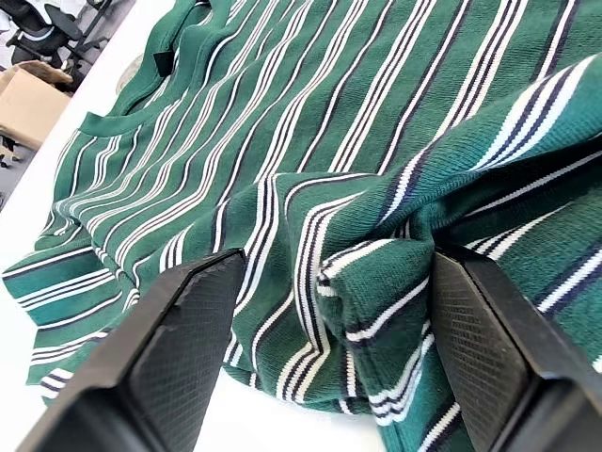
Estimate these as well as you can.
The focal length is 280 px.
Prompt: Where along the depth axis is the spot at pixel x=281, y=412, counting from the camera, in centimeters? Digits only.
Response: 11.8

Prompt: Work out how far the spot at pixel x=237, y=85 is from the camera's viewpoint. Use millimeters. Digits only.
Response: 213

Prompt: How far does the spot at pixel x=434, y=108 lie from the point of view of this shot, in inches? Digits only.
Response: 4.7

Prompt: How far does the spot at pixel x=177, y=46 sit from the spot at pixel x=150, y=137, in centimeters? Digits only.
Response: 11.2

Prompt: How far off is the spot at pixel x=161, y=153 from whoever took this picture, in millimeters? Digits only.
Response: 249

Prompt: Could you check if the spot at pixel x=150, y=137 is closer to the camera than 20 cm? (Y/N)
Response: N

